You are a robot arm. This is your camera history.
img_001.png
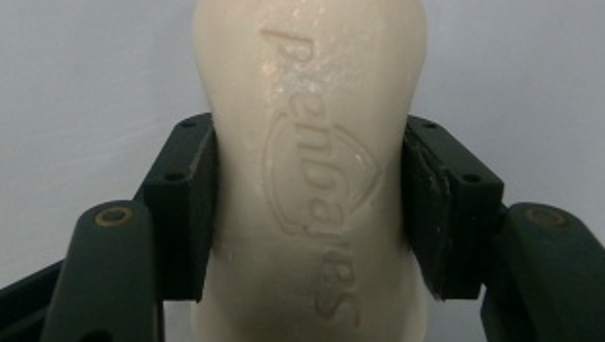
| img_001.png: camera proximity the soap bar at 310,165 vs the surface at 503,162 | The soap bar at 310,165 |
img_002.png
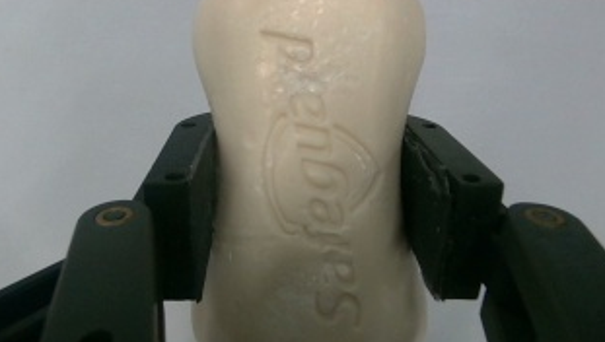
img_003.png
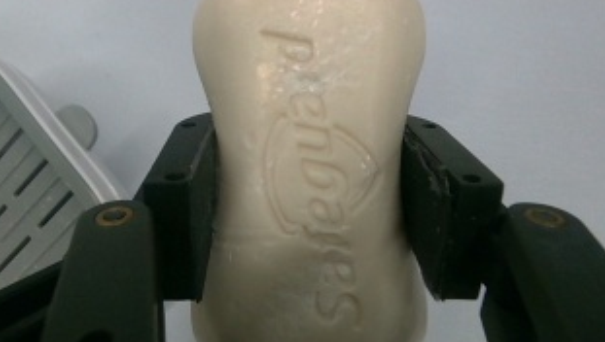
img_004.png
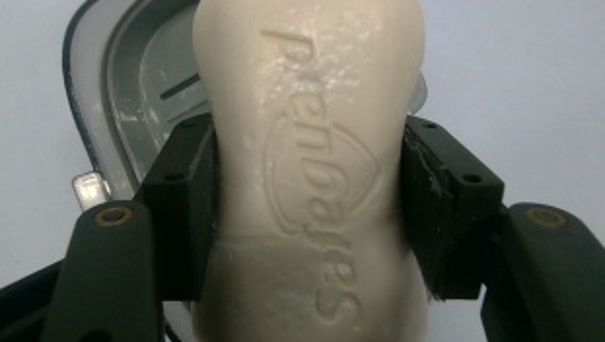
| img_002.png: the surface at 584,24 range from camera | 17.8 centimetres |
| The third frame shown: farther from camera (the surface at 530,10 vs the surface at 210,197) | The surface at 530,10 |
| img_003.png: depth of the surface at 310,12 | 7.1 centimetres |
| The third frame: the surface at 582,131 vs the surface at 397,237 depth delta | 12.5 centimetres |
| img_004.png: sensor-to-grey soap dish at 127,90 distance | 13.6 centimetres |
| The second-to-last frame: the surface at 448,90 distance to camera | 20.5 centimetres |
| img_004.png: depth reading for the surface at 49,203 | 15.7 centimetres |
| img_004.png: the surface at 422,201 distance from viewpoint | 8.0 centimetres |
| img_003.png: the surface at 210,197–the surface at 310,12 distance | 3.8 centimetres |
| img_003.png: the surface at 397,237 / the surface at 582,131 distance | 17.2 centimetres |
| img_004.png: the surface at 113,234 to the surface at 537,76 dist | 17.1 centimetres |
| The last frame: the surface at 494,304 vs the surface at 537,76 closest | The surface at 494,304 |
